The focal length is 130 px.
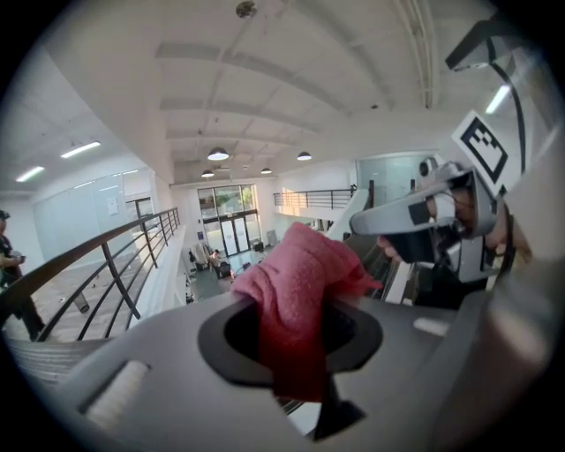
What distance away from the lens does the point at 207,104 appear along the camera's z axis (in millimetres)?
2458

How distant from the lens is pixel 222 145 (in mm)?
4894

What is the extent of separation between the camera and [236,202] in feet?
25.074

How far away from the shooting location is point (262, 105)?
308.9 centimetres

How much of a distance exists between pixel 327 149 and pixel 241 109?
3.489 metres

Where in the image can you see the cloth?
(300, 283)

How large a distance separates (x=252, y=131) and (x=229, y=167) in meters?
1.936

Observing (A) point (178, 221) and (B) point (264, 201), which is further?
(B) point (264, 201)

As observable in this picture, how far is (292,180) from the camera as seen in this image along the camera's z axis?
7335mm

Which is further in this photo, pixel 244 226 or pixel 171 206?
pixel 244 226

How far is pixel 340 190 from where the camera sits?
522.7cm

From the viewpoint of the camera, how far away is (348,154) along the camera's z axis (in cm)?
429.4

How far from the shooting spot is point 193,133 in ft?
11.334

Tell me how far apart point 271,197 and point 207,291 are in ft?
21.583

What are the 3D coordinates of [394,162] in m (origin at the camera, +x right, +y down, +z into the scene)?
(4.538, -2.321, 4.278)

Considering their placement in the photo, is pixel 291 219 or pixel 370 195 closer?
pixel 370 195

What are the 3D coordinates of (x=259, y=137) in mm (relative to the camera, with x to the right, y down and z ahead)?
(-1006, -3350, 4865)

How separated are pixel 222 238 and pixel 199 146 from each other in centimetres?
497.2
